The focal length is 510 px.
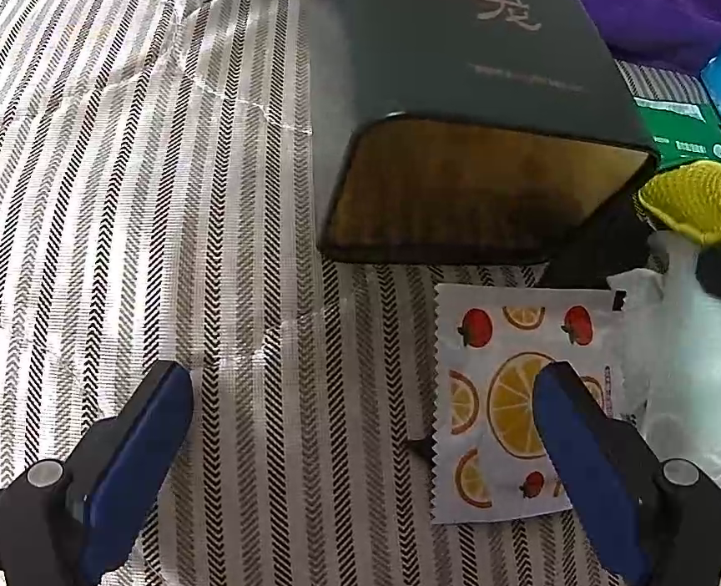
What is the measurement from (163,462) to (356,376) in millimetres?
56

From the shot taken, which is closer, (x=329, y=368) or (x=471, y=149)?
(x=471, y=149)

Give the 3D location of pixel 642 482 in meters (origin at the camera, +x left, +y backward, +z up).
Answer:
(-0.046, -0.072, -0.033)

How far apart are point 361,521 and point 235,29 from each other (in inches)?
6.78

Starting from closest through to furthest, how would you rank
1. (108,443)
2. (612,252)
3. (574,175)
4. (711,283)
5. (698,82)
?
1. (108,443)
2. (574,175)
3. (711,283)
4. (612,252)
5. (698,82)

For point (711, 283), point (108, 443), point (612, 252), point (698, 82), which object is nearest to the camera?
point (108, 443)

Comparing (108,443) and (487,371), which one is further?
(487,371)

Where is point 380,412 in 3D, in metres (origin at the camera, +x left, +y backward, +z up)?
(-0.005, -0.132, -0.032)

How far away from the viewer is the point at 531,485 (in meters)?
0.128

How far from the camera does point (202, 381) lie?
0.410 ft

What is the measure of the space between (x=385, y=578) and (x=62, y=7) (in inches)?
9.08

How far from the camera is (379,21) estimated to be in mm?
100

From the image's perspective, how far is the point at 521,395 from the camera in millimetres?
131

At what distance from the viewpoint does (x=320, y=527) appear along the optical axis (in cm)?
11.8

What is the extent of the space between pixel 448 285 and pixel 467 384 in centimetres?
2.7

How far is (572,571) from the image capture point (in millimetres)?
125

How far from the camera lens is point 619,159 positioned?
0.108 meters

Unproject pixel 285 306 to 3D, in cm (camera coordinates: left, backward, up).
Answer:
(2.0, -13.7, -0.4)

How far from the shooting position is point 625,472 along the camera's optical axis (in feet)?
0.246

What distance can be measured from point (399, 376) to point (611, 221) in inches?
4.02

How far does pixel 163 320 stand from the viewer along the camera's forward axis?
128 millimetres

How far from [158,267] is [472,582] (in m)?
0.120

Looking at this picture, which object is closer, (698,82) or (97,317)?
(97,317)
